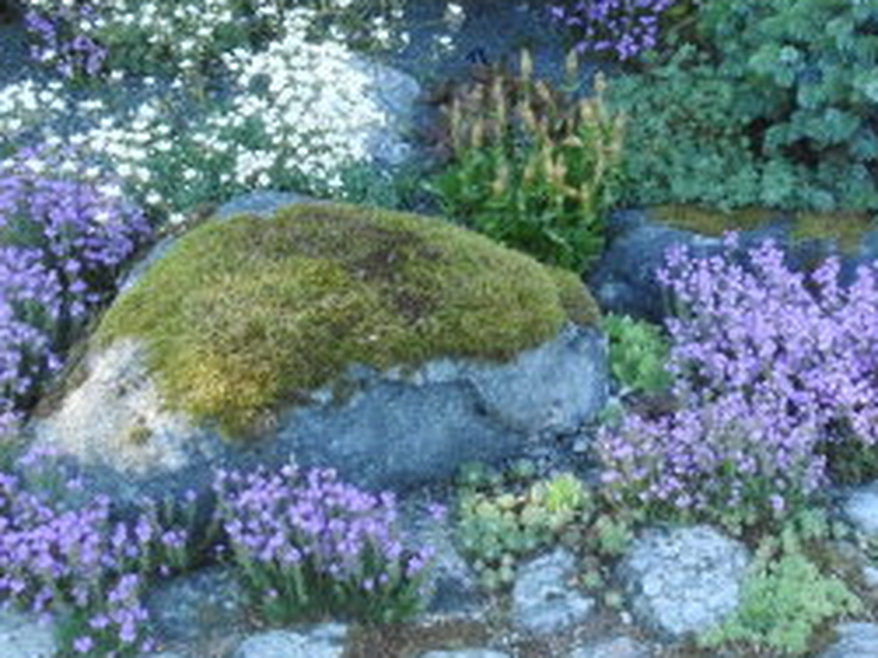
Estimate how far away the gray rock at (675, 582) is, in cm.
351.0
